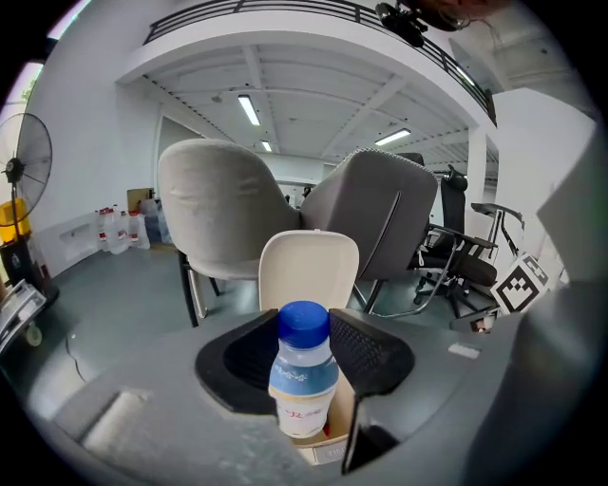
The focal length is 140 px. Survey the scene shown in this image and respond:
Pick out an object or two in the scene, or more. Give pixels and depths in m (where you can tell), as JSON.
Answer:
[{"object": "bin lid", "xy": [310, 271], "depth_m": 0.276}, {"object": "bottle", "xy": [304, 379]}]

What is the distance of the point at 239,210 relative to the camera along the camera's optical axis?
0.895 ft

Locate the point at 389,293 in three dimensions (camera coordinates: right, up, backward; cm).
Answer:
(75.0, -46.3, -109.3)

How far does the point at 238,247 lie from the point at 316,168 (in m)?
5.934

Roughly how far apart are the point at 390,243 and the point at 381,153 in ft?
0.865

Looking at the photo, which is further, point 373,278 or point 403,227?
point 373,278

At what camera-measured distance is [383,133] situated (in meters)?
3.061

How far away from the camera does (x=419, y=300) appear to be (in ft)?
3.107

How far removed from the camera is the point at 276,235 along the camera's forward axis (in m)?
0.224

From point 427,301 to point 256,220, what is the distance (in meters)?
1.245

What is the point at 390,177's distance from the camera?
0.300 meters

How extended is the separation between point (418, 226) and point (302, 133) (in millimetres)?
4936

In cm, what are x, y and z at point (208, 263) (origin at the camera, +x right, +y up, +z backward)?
(-34.6, -8.4, -46.7)

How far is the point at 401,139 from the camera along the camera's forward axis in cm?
307.3

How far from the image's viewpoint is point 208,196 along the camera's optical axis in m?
0.236

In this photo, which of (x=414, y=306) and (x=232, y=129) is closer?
(x=414, y=306)

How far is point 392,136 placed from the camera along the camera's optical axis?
2541 millimetres

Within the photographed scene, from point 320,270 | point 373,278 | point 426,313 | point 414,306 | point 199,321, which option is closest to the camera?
point 320,270
